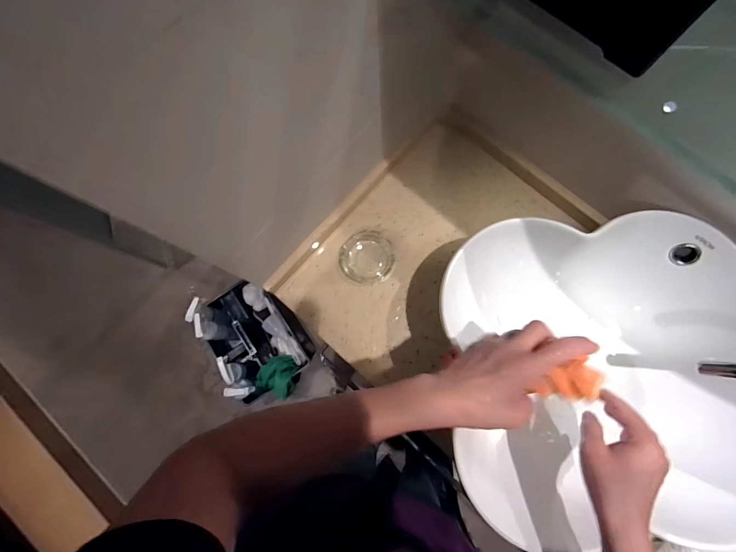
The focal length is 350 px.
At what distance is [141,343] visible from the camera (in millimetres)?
1396

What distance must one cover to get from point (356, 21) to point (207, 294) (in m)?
1.30

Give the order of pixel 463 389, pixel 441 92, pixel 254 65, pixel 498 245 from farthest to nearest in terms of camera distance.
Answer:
pixel 441 92
pixel 498 245
pixel 254 65
pixel 463 389

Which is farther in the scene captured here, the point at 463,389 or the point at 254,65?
the point at 254,65

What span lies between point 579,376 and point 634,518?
0.472ft

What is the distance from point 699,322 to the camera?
0.53m

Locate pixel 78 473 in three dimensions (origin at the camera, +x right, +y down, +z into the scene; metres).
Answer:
(-1.049, 0.716, 1.264)

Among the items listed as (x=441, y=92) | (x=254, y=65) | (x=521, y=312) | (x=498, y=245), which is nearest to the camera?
(x=254, y=65)

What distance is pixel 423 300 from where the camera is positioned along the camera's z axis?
687mm

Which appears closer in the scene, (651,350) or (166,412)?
(651,350)

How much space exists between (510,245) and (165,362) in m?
1.38

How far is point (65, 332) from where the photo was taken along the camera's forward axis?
4.474ft

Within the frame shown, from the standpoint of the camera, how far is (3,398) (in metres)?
1.27

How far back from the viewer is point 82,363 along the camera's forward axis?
1362 mm

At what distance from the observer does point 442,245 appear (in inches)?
27.55

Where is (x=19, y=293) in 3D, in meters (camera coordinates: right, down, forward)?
(-1.327, 0.068, 1.330)

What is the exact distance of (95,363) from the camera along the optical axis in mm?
1370

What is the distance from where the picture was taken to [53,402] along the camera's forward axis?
1.31 m

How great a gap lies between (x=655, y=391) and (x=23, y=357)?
193.2 cm

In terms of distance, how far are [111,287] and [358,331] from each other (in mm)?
1232

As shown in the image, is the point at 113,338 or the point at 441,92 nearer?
the point at 441,92

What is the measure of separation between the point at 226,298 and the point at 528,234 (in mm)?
1113

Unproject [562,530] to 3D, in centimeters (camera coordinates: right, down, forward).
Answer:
(25.4, 33.3, 45.7)
